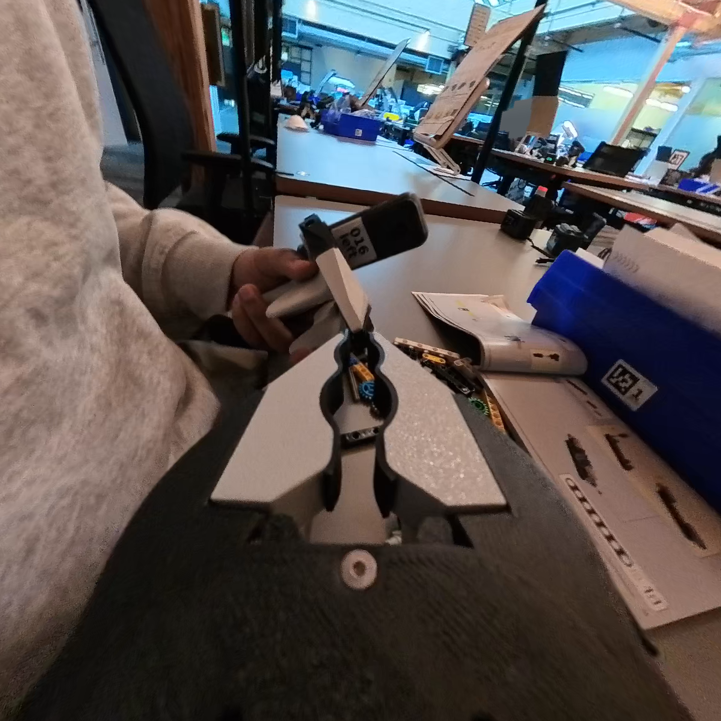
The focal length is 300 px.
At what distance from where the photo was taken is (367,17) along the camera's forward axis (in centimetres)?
450.3

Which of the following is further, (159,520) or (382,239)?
(382,239)

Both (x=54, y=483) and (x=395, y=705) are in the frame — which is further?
(x=54, y=483)

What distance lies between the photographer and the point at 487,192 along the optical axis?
104.7 centimetres

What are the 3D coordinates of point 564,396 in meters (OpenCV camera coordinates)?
(0.196, 0.035, 0.291)

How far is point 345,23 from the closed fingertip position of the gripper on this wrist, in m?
6.623

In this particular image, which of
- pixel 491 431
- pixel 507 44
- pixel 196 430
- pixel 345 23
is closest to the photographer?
pixel 491 431

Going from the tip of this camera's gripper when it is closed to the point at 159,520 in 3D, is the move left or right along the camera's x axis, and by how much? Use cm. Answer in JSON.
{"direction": "left", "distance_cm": 4.0}

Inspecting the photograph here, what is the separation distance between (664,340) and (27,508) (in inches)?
16.05

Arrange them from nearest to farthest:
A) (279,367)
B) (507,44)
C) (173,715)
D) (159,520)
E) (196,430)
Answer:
(173,715) < (159,520) < (196,430) < (279,367) < (507,44)

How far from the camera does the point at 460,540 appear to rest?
2.39 inches

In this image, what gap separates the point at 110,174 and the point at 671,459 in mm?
3821

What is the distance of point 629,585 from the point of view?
172 mm

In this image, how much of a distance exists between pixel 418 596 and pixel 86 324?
0.205 metres

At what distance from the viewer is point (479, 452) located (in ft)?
0.246

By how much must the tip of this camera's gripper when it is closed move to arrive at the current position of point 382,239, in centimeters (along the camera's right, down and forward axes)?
(2.0, -9.3, 11.7)

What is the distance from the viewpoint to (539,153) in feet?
8.306

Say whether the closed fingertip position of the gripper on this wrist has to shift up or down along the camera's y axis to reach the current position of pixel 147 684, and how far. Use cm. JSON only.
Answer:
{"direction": "down", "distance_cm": 5.6}

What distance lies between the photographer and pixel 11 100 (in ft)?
0.418

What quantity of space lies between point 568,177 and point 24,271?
2.973m

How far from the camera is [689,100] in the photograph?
4768 millimetres

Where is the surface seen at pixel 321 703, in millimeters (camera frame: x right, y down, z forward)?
(-5, 43, 38)

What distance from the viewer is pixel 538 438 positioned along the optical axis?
243 millimetres

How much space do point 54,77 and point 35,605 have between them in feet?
0.740

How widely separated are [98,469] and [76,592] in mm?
46

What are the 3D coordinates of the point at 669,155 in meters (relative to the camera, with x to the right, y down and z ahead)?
(4.914, -3.259, 4.813)

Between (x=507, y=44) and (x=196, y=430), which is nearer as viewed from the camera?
(x=196, y=430)
